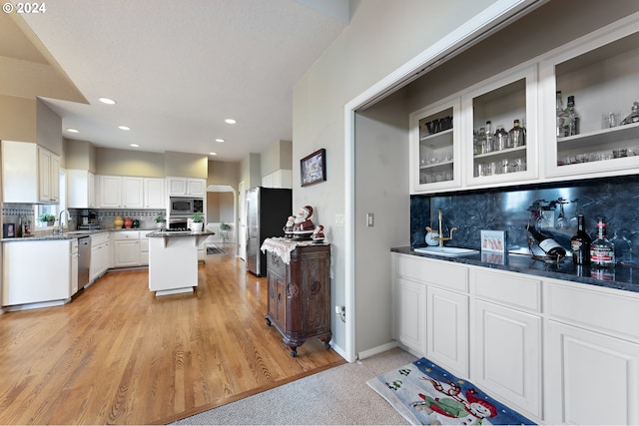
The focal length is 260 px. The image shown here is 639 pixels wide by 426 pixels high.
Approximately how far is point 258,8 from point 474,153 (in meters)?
1.98

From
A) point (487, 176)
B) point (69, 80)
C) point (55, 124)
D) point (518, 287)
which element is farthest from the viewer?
point (55, 124)

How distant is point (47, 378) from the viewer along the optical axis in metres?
1.92

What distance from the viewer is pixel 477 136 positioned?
2010 millimetres

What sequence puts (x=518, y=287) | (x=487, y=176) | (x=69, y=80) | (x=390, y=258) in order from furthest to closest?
(x=69, y=80), (x=390, y=258), (x=487, y=176), (x=518, y=287)

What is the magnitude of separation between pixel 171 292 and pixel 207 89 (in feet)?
9.89

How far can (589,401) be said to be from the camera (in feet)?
4.01

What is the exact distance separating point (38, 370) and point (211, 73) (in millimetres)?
3039

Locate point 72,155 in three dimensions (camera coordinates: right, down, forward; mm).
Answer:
(-5069, -1188, 5344)

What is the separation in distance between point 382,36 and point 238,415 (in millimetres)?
2654

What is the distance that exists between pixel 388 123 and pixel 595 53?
128cm

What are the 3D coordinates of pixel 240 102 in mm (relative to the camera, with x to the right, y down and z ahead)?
(-1096, -1531, 3598)

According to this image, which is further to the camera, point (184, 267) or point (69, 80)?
point (184, 267)

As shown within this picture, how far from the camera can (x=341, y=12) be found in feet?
7.02

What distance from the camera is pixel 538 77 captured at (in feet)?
5.22

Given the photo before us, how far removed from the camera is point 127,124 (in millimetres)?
4438

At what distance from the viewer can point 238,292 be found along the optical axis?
4.11 m

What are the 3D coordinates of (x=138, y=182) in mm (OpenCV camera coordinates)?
(-4310, -736, 6195)

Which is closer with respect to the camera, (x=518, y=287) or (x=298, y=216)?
(x=518, y=287)

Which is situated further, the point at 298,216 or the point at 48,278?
the point at 48,278

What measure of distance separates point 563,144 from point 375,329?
186 centimetres

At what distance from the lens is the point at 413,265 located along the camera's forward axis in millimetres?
2143

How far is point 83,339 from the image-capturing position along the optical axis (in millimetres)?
2531
